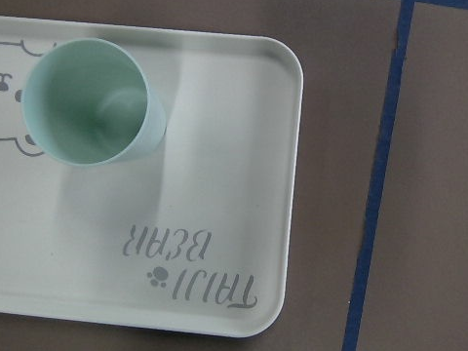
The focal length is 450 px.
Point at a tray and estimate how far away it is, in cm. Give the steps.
Location: (170, 239)
Edges: (103, 323), (127, 26)
Span in pixels = sqrt((127 - 103)^2 + (323 - 26)^2) = 298 px
Real span: about 22.6 cm
Depth = focal length * real span / span in pixels = 450 * 22.6 / 298 = 34.1 cm
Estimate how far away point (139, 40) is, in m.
0.350
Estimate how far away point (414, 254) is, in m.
0.338
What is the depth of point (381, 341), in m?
0.335
